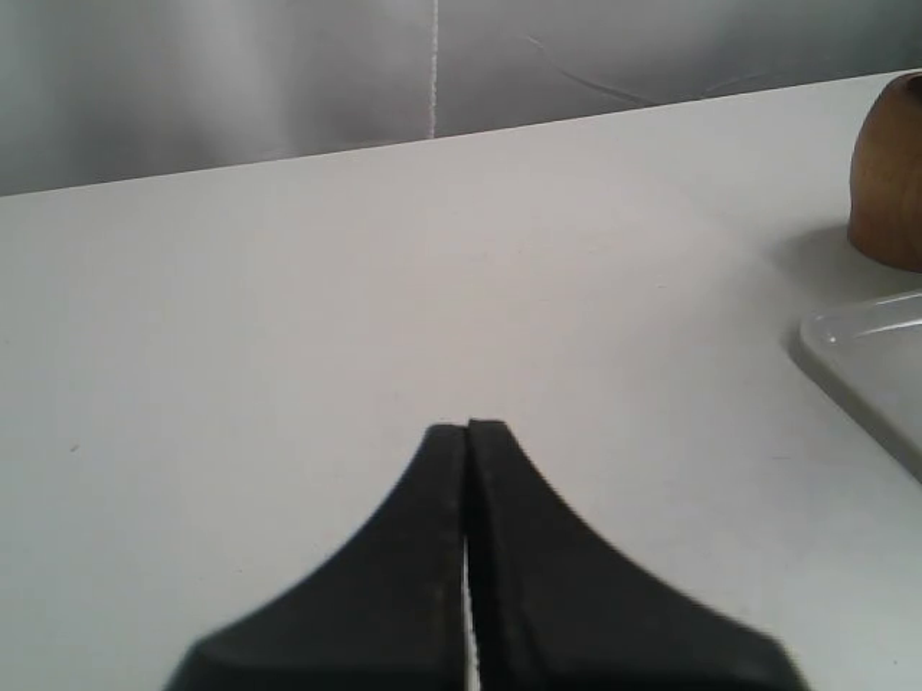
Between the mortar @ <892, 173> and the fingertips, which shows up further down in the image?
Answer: In the image, the fingertips appear further down.
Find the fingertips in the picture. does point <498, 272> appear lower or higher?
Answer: Point <498, 272> is higher in the picture.
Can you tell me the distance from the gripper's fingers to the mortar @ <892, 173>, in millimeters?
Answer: The gap is 401 mm.
